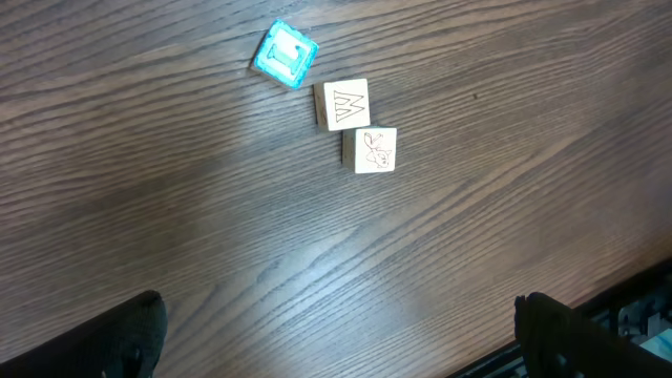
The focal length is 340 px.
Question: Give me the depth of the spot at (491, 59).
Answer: Around 27.2 centimetres.

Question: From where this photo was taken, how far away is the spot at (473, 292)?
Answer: Around 33.6 centimetres.

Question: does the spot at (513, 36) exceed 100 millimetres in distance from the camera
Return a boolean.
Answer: True

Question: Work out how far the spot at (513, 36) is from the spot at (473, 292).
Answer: Around 23.4 centimetres.

